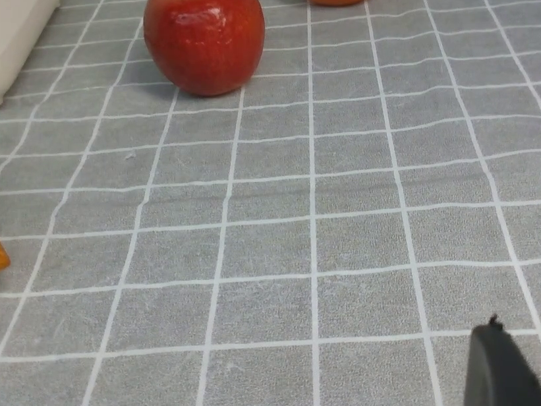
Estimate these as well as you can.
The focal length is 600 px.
Operator: For this image, determine the depth of pixel column 178, row 262. [mm]
Robot: ~311 mm.
Operator: closer one? pixel column 306, row 307 / pixel column 146, row 106
Robot: Pixel column 306, row 307.
Operator: Is pixel column 472, row 126 less than 200 mm from the camera?
Robot: No.
Operator: Estimate how far pixel column 238, row 399 lies from pixel column 306, row 307 in the physical scene. [mm]
Robot: ~54 mm.
Operator: Please tell me the depth of pixel column 431, row 247 as seen from the camera. [mm]
Robot: ~295 mm.
Operator: Compute the norm of the vector from pixel column 354, row 376 to pixel column 472, row 126. [mm]
Robot: ~191 mm.
